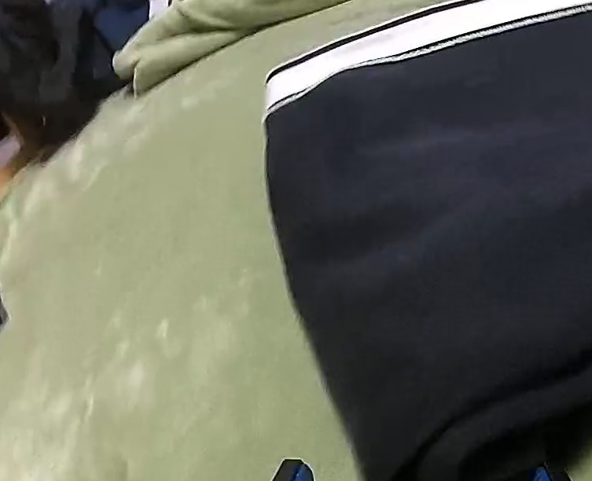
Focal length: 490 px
Q1. Do you have the black pants in sight?
A1. yes

Q2. Give the depth of the spot at (301, 284) relative to the camera. Tell me briefly.
A2. The depth is 182 mm.

Q3. Find a green bed cover and give the pixel.
A3. (130, 368)

Q4. Checking: how far is the spot at (238, 56) from my camera right now? Tell me briefly.
A4. The camera is 700 mm from the spot at (238, 56).

Q5. What's the distance from my viewpoint to the white striped waistband at (461, 22)? Tell me briefly.
A5. Approximately 275 mm.

